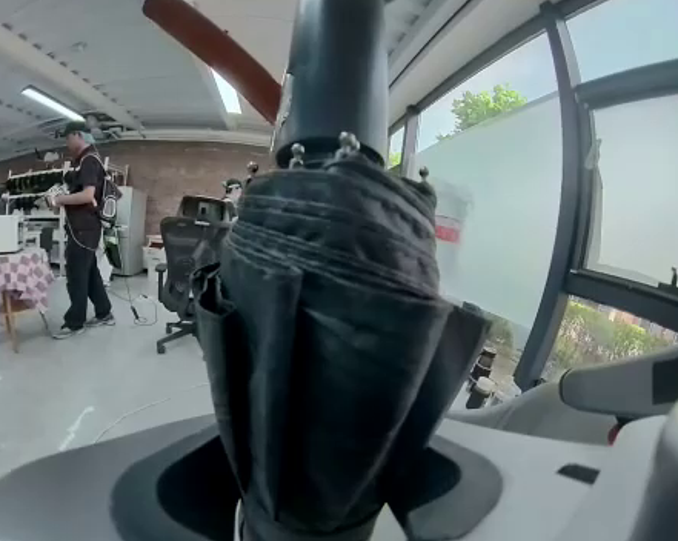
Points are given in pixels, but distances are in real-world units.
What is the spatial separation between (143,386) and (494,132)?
2.732 meters

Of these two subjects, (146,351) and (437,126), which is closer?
(146,351)

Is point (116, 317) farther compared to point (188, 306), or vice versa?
point (116, 317)

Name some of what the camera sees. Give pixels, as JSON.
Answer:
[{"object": "folded black umbrella", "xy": [331, 369]}, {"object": "brown peg", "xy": [216, 53]}]

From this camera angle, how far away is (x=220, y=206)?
1371 millimetres

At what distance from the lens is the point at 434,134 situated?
2.053 metres

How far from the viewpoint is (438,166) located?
75.32 inches

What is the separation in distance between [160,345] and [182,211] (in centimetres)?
98.7

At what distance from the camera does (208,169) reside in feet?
11.434

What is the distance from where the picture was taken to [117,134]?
2.776 meters

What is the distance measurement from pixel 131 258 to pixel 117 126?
2.471 meters

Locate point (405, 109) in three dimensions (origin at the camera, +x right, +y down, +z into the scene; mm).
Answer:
(766, -1801, 2379)

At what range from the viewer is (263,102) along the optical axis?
0.106 m

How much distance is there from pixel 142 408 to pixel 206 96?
3.703 meters

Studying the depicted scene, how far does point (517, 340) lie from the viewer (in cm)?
107.3

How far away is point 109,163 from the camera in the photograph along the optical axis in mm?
2899

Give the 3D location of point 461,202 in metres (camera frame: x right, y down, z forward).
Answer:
(0.521, -0.295, 0.943)
